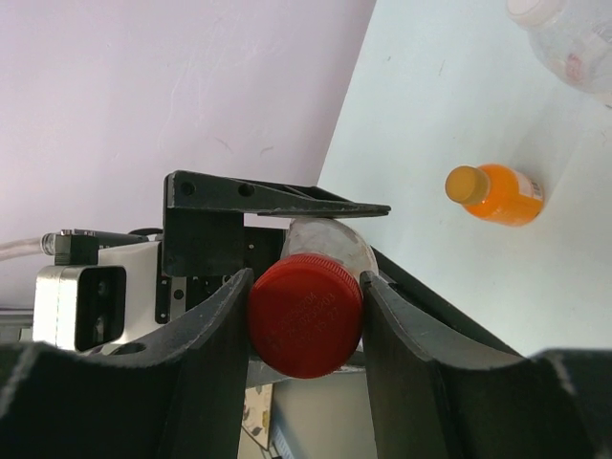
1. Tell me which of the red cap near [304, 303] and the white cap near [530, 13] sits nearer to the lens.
red cap
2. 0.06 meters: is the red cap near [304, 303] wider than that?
No.
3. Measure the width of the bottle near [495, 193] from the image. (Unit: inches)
2.4
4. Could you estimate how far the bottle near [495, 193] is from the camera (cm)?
39.0
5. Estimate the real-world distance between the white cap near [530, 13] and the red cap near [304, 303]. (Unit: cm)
25.2
